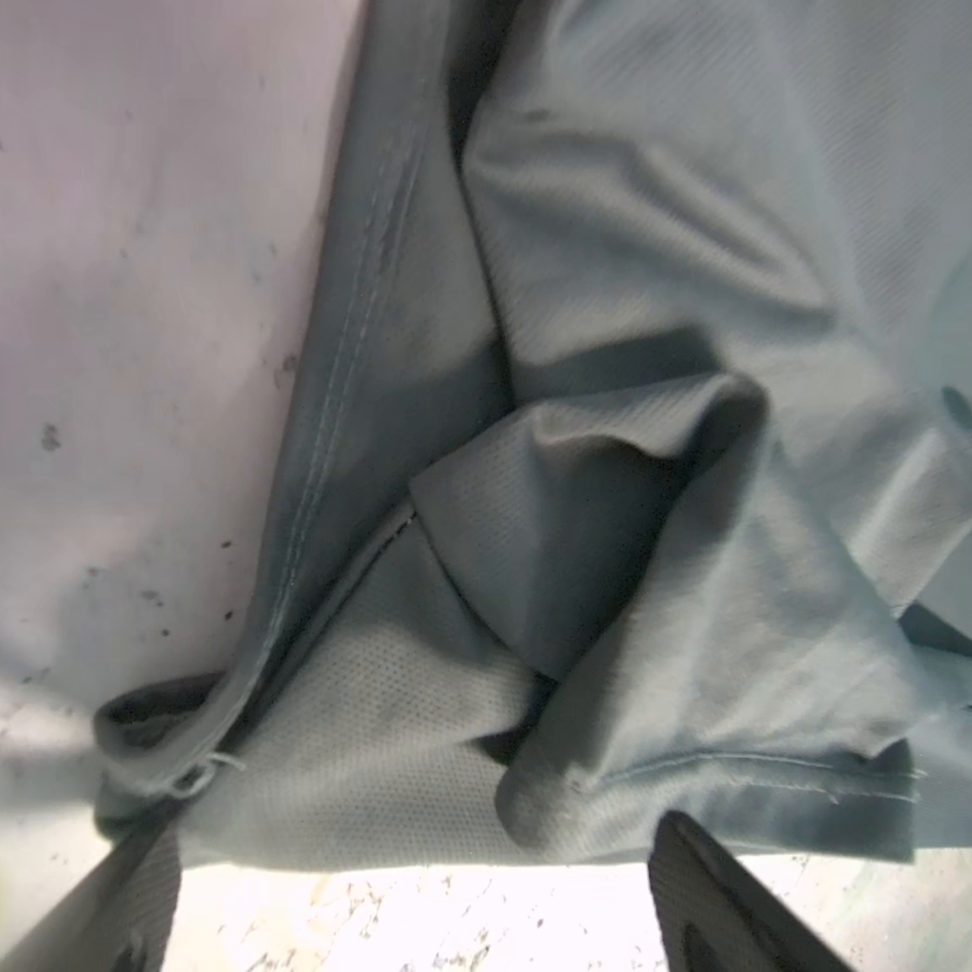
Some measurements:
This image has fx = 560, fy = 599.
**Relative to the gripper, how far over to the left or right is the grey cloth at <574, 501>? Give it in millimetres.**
Looks like 32 millimetres to the right.

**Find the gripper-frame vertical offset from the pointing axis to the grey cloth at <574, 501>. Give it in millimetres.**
Go 40 millimetres up.

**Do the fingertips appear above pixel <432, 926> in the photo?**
Yes.

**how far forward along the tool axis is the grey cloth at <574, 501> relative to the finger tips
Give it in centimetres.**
3.5 centimetres more.

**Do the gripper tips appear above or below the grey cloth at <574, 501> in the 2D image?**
In the 2D image, the gripper tips are below the grey cloth at <574, 501>.

